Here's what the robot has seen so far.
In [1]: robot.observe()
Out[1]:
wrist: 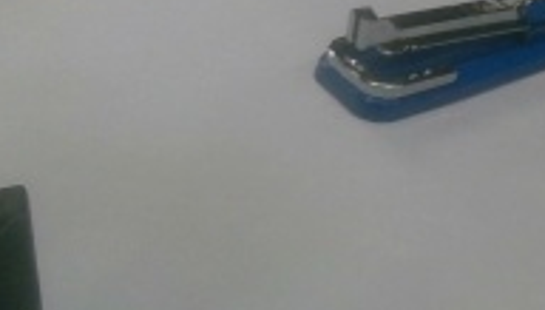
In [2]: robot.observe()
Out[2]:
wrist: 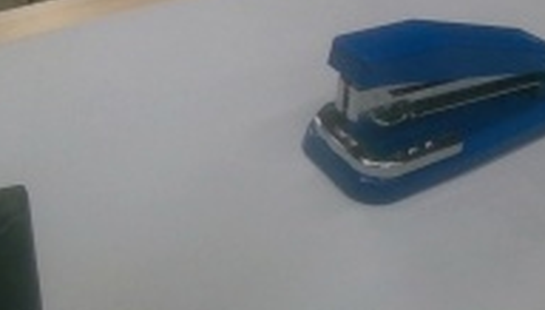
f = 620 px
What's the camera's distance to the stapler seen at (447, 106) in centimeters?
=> 26 centimetres
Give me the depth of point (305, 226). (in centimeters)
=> 24 centimetres
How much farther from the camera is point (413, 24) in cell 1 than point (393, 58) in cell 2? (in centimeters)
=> 6 centimetres
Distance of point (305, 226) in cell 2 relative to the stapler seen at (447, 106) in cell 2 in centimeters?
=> 8 centimetres
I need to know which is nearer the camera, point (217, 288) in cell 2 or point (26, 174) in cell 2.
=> point (217, 288) in cell 2
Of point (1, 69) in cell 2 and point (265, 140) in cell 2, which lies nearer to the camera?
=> point (265, 140) in cell 2
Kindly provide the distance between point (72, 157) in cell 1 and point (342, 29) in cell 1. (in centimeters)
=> 18 centimetres
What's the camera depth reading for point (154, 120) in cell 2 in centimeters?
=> 30 centimetres
